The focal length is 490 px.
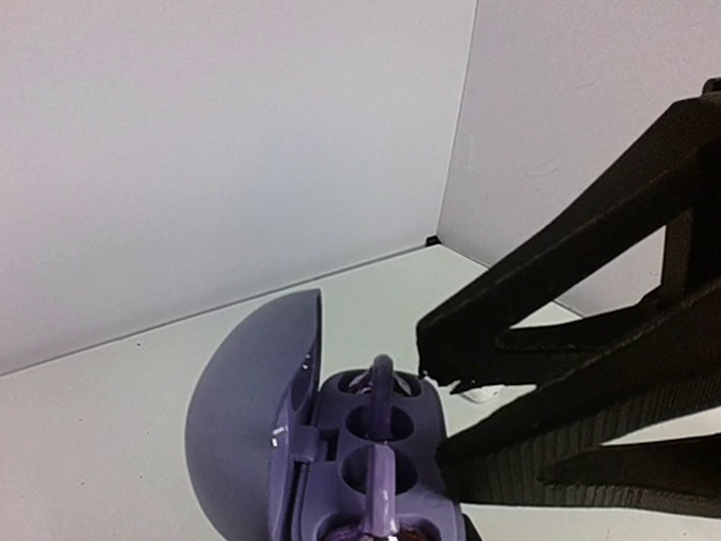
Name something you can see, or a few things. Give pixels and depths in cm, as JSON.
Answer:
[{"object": "open purple charging case", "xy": [251, 424], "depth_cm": 7.0}]

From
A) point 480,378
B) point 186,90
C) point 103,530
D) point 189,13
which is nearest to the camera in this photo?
point 480,378

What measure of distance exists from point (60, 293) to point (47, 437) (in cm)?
18.7

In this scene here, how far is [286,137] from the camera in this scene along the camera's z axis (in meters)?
0.664

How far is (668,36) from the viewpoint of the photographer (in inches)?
22.46

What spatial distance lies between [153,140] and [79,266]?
0.178 metres

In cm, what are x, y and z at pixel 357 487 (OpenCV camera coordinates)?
(-0.1, 3.7, 7.7)

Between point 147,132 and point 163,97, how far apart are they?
1.75 inches

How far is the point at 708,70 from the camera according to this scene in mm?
543

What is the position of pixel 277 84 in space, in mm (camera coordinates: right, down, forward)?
(-112, -249, 615)

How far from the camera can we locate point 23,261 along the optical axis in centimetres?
47.5

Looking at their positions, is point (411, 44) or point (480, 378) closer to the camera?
point (480, 378)

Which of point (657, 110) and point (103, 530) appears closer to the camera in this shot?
point (103, 530)

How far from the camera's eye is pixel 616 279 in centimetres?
74.2

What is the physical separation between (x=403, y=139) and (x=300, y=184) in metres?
0.221

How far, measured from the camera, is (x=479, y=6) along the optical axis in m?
0.793

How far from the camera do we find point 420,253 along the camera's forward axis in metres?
0.924

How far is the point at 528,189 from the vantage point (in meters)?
0.834
